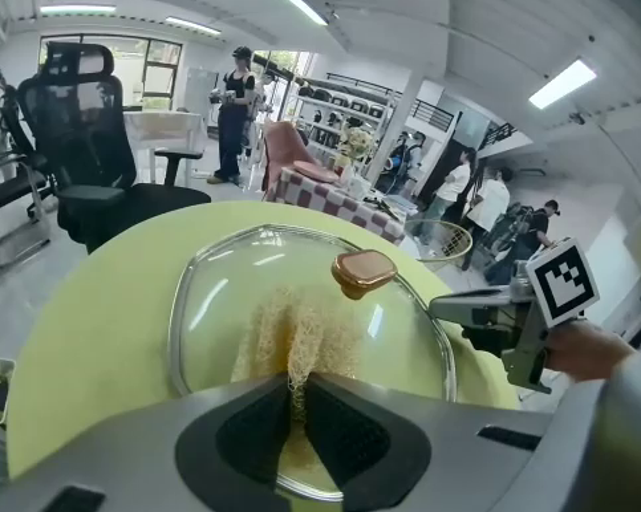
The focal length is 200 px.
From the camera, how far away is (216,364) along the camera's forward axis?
0.121 m

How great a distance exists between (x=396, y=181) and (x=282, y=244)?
10.652ft

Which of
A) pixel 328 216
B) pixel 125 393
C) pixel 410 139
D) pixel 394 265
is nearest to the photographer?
pixel 125 393

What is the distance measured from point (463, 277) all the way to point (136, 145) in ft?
13.372

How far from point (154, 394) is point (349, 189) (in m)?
0.957

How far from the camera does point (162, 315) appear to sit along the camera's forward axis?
0.126 m

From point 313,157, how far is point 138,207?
1.113 metres

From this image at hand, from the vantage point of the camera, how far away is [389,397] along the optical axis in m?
0.070

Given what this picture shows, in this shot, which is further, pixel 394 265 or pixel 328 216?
pixel 328 216

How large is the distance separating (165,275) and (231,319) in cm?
8.0

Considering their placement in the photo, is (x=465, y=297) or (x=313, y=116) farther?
(x=313, y=116)

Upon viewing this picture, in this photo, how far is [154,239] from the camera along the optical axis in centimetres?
18.2

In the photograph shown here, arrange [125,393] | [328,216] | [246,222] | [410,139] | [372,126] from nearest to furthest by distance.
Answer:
[125,393] → [246,222] → [328,216] → [410,139] → [372,126]

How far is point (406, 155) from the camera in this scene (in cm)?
279.9

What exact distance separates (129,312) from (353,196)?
92.0 centimetres

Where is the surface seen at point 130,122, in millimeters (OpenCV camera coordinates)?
(-1141, -893, 807)

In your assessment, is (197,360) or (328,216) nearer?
(197,360)

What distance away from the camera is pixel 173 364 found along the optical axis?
10.1cm

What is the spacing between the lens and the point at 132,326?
0.106m

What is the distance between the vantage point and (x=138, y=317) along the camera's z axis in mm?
114

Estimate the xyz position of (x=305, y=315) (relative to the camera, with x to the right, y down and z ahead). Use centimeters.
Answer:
(-0.8, 3.6, 11.7)

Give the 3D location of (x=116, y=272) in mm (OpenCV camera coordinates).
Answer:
(-189, 11, 130)

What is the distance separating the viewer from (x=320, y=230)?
35.0 centimetres
